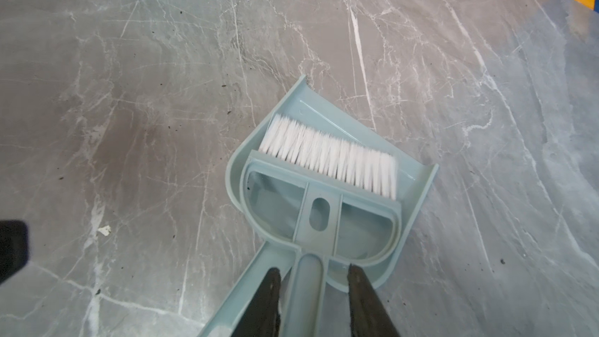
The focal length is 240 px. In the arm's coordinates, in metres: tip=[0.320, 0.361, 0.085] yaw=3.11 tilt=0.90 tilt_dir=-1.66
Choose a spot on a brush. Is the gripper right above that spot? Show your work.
Brush: pixel (328, 161)
Where the gripper would land: (307, 274)
Error right in the picture ≈ 0.016 m
Error up in the picture ≈ 0.067 m
Picture right, in the arm's axes = (cos(yaw), sin(yaw)) = (cos(3.11), sin(3.11)) = (-1.000, 0.032)
Picture up, in the arm's axes = (-sin(yaw), cos(yaw)) = (-0.032, -1.000)
Move = error right · picture right + error up · picture up = 0.016 · (-1.000, 0.032) + 0.067 · (-0.032, -1.000) = (-0.018, -0.066) m
New position = tip + move = (0.320, 0.361) + (-0.018, -0.066) = (0.302, 0.295) m
Length of the move = √((-0.018)² + (-0.066)²) = 0.068 m
Lined up (within 0.02 m)? 0.068 ≥ 0.02, so no
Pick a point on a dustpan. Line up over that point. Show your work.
Dustpan: pixel (306, 106)
Where the gripper would land: (307, 274)
Error right in the picture ≈ 0.000 m
Error up in the picture ≈ 0.115 m
Picture right, in the arm's axes = (cos(yaw), sin(yaw)) = (cos(3.11), sin(3.11)) = (-1.000, 0.032)
Picture up, in the arm's axes = (-sin(yaw), cos(yaw)) = (-0.032, -1.000)
Move = error right · picture right + error up · picture up = 0.000 · (-1.000, 0.032) + 0.115 · (-0.032, -1.000) = (-0.004, -0.115) m
New position = tip + move = (0.320, 0.361) + (-0.004, -0.115) = (0.316, 0.246) m
Length of the move = √((-0.004)² + (-0.115)²) = 0.115 m
Lined up to begin with (within 0.02 m)? 0.115 ≥ 0.02, so no
